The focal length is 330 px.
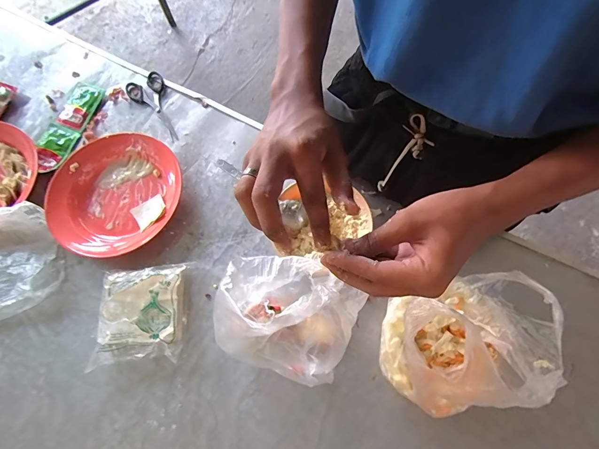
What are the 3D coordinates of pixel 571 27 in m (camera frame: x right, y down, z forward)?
(0.155, -0.112, 0.188)

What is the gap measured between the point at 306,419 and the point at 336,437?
0.04 metres

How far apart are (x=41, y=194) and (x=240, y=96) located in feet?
3.62

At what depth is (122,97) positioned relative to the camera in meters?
0.61

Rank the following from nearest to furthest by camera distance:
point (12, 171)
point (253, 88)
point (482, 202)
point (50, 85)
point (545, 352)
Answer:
point (482, 202) → point (545, 352) → point (12, 171) → point (50, 85) → point (253, 88)

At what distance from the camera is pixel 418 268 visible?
254 millimetres

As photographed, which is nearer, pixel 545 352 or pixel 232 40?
pixel 545 352

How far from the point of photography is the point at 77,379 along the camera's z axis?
0.45m

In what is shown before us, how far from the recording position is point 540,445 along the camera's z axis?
41.0cm

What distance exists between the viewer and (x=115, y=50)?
1580 millimetres

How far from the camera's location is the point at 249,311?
18.33 inches

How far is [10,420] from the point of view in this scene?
0.43 meters

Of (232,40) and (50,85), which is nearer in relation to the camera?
(50,85)

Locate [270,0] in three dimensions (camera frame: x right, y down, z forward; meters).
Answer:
(-0.145, -1.114, 1.636)

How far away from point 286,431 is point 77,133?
604 mm

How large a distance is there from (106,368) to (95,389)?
28 mm

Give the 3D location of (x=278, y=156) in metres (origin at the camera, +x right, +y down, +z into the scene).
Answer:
(-0.017, -0.056, 0.270)

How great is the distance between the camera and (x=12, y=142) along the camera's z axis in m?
0.58

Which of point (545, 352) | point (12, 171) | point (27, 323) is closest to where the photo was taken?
point (545, 352)

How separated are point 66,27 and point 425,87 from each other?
1.89 meters

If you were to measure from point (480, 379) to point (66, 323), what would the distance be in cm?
53.5

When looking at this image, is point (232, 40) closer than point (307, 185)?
No

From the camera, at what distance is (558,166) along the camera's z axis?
267 mm
